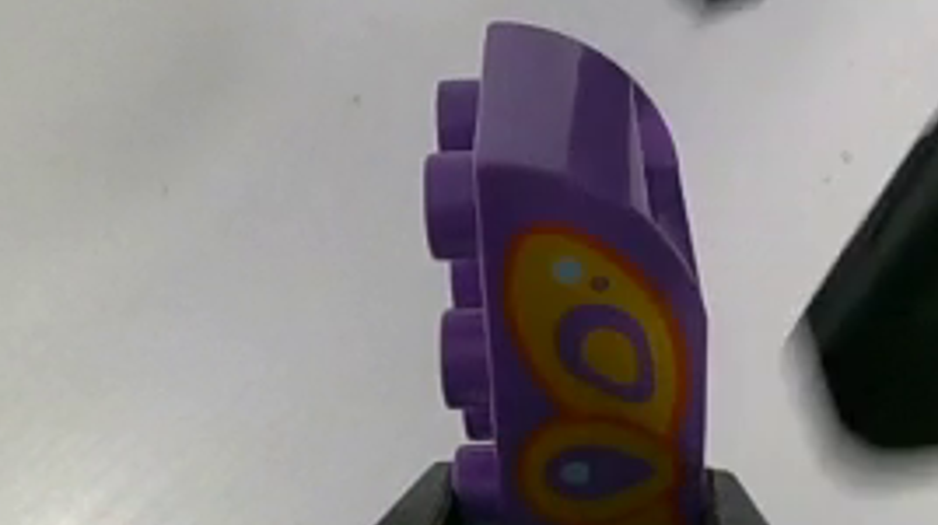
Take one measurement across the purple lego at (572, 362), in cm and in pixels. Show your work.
Physical size ~ 2.4 cm
Edge pixels: (441, 375), (706, 349)
Size in pixels = sqrt((706 - 441)**2 + (375 - 349)**2) = 266 px
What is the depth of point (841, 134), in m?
0.384
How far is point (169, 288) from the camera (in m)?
0.305
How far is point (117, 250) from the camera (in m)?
0.299
